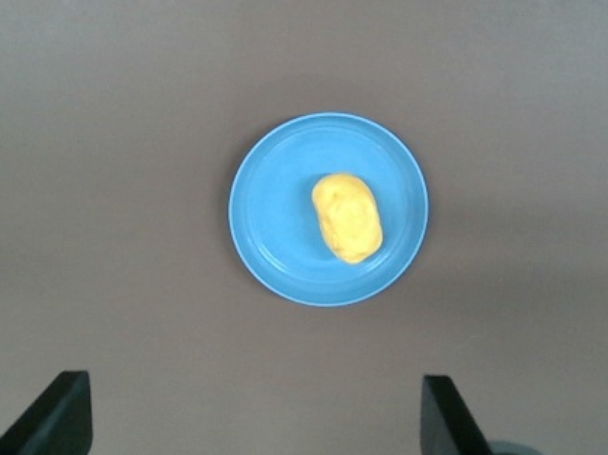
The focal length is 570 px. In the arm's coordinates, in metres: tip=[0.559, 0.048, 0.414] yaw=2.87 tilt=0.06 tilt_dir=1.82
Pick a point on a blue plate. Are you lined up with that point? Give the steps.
Blue plate: pixel (274, 217)
Spot straight below the gripper: (272, 175)
Offset right in the picture ~ 0.001 m
Offset up in the picture ~ -0.043 m
Picture right, in the arm's axes = (cos(yaw), sin(yaw)) = (cos(2.87), sin(2.87)) = (-0.963, 0.268)
Picture up, in the arm's axes = (-sin(yaw), cos(yaw)) = (-0.268, -0.963)
Move = offset right * picture right + offset up * picture up = 0.001 * (-0.963, 0.268) + (-0.043) * (-0.268, -0.963) = (0.011, 0.042) m
New position = tip + move = (0.559, 0.048) + (0.011, 0.042) = (0.570, 0.090) m
Length of the move = sqrt(0.011**2 + 0.042**2) = 0.043 m
Lined up (within 0.02 m)? 0.043 >= 0.02, so no
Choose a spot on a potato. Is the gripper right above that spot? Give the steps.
Potato: pixel (345, 202)
Spot straight below the gripper: (272, 175)
Offset right in the picture ~ 0.069 m
Offset up in the picture ~ -0.022 m
Picture right, in the arm's axes = (cos(yaw), sin(yaw)) = (cos(2.87), sin(2.87)) = (-0.963, 0.268)
Picture up, in the arm's axes = (-sin(yaw), cos(yaw)) = (-0.268, -0.963)
Move = offset right * picture right + offset up * picture up = 0.069 * (-0.963, 0.268) + (-0.022) * (-0.268, -0.963) = (-0.061, 0.040) m
New position = tip + move = (0.559, 0.048) + (-0.061, 0.040) = (0.498, 0.088) m
Length of the move = sqrt((-0.061)**2 + 0.040**2) = 0.073 m
Lined up (within 0.02 m)? 0.073 >= 0.02, so no
